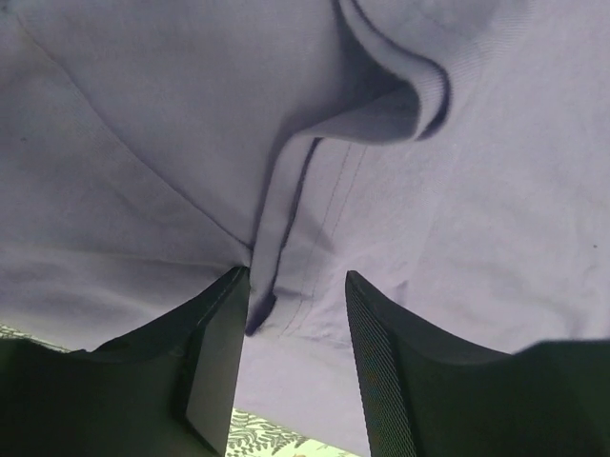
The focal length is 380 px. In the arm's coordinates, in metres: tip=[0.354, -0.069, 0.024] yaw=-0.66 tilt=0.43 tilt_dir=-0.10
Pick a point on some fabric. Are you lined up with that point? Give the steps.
Fabric: at (187, 102)
Where the gripper would land: (288, 267)
Offset right in the picture ~ -0.028 m
Offset up in the picture ~ 0.071 m
Picture right, in the arm's axes = (cos(yaw), sin(yaw)) = (cos(-0.66), sin(-0.66)) = (0.790, -0.613)
Picture up, in the arm's axes = (-sin(yaw), cos(yaw)) = (0.613, 0.790)
Move = offset right * picture right + offset up * picture up = -0.028 * (0.790, -0.613) + 0.071 * (0.613, 0.790) = (0.021, 0.073) m
Goal = tip + move = (0.354, -0.069) + (0.021, 0.073) = (0.375, 0.004) m
Distance to move = sqrt(0.021**2 + 0.073**2) = 0.076 m
Lined up (within 0.02 m)? 0.076 >= 0.02, so no
